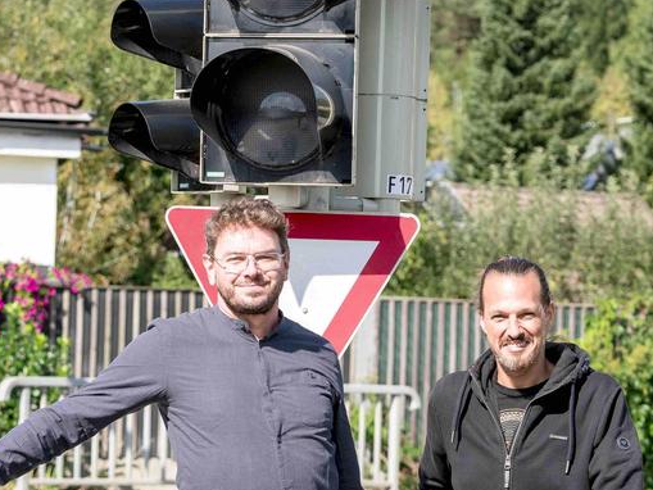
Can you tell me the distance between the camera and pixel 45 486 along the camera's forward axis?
1732cm

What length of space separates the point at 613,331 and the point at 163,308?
16.2 feet

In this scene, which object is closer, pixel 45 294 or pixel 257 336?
pixel 257 336

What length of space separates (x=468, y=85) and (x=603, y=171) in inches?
267

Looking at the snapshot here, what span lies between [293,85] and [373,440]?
42.3ft

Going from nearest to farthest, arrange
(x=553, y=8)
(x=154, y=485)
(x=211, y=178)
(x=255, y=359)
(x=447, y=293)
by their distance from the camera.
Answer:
(x=255, y=359), (x=211, y=178), (x=154, y=485), (x=447, y=293), (x=553, y=8)

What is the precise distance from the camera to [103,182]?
33.7 metres

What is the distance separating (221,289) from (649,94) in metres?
54.5

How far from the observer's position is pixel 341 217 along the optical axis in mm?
6268

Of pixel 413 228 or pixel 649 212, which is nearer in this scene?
pixel 413 228

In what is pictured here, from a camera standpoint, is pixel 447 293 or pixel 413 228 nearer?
pixel 413 228

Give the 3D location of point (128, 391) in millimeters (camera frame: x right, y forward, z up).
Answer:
(-510, 4751, -379)

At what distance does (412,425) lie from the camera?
19459 mm

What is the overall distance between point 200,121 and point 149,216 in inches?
1160

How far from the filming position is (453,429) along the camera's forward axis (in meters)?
4.94

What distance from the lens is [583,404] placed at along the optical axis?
4.81 m

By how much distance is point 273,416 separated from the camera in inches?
186

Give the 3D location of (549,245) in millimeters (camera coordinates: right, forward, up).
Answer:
(3999, 33207, -13)

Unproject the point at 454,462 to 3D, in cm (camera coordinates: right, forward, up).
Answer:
(34, 493, -58)

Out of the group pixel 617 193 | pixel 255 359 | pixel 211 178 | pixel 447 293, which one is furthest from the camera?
pixel 617 193

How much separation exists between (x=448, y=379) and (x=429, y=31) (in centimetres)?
202

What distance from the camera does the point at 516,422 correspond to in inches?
190

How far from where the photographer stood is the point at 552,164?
138 feet
